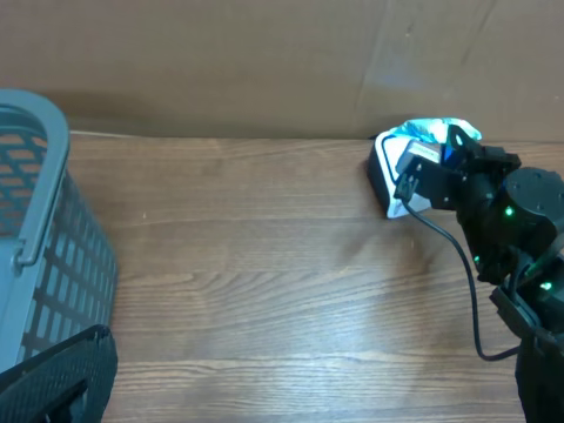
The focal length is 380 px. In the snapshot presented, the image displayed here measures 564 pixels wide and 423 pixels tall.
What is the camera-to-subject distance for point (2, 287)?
1.873 ft

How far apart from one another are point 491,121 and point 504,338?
0.381 metres

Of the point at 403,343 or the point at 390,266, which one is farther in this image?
the point at 390,266

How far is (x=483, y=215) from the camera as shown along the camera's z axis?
1.288ft

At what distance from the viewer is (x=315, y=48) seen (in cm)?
54.3

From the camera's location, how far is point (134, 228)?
616 mm

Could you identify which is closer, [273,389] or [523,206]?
[523,206]

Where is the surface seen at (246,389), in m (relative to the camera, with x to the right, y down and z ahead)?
(-0.046, 0.235, 0.507)

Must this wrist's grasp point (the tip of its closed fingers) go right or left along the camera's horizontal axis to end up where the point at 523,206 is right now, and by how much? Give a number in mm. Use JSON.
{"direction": "right", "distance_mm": 208}

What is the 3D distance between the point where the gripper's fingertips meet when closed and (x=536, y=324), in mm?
339

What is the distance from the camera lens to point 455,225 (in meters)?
0.624

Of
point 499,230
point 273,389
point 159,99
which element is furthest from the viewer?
point 159,99

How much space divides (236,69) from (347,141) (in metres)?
0.240

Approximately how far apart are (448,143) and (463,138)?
2.0 centimetres

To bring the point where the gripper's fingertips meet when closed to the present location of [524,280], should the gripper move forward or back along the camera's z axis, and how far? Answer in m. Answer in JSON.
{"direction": "forward", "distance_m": 0.258}

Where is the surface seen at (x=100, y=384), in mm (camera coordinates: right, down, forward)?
(-43, 41, 94)

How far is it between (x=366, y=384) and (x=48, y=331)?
37.9 cm

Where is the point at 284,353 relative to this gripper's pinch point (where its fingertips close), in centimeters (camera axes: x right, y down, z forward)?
(-0.2, 16.2, 43.4)

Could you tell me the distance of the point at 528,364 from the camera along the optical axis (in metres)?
0.081

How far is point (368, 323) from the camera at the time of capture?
0.548m

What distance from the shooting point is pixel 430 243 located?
0.608 metres

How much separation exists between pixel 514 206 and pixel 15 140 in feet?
1.680

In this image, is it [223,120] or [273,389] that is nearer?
[273,389]

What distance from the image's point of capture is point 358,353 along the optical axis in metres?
0.528

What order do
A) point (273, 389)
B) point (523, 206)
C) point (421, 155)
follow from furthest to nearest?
point (273, 389), point (421, 155), point (523, 206)

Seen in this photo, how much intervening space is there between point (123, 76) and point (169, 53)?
93 mm

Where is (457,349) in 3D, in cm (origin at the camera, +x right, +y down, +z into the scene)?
(25.5, 20.0, 53.1)
